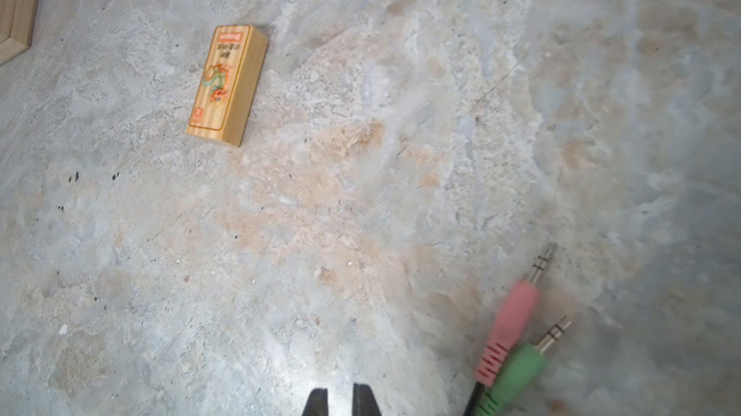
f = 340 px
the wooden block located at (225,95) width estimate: 3 cm
